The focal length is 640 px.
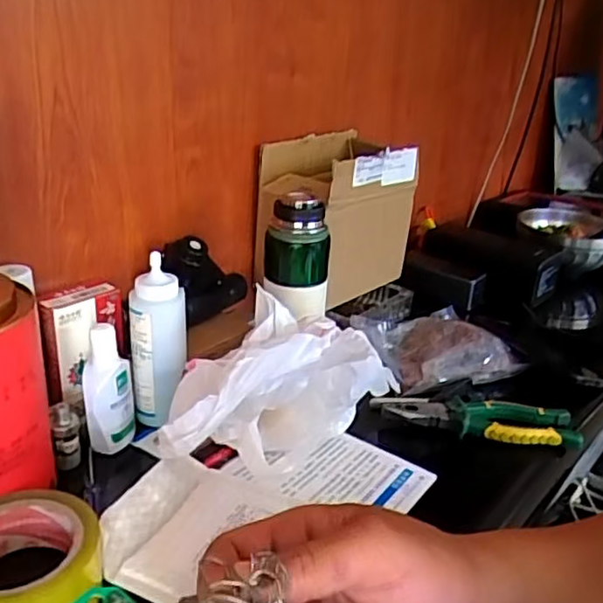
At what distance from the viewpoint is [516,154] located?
4.106ft

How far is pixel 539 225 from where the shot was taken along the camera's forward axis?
3.608 ft

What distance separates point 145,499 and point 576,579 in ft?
1.052

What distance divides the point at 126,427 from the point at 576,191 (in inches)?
44.80

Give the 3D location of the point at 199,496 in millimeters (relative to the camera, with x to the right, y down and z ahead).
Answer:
(-82, 157, 512)

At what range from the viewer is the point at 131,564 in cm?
45.5

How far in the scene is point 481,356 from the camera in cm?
69.9

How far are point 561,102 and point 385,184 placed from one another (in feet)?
2.811

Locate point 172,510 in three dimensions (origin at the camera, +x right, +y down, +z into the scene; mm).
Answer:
(-102, 165, 501)

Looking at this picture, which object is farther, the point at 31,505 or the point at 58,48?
the point at 58,48

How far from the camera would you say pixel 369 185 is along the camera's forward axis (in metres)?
0.739

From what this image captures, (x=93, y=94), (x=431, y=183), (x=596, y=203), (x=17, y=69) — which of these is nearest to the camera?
(x=17, y=69)

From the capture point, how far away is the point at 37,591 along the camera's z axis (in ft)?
1.275

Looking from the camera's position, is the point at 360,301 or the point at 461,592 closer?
the point at 461,592

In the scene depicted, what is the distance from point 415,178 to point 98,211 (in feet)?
1.320

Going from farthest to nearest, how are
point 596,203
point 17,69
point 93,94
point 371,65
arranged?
point 596,203 > point 371,65 > point 93,94 > point 17,69

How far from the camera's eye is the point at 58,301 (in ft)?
1.870

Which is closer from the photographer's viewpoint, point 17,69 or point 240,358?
point 240,358

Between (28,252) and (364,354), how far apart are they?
0.312m

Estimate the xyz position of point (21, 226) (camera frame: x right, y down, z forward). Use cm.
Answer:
(-24.3, -6.5, 55.1)

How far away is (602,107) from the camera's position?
5.115ft

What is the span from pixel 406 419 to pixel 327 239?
192mm

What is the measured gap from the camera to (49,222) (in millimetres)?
570
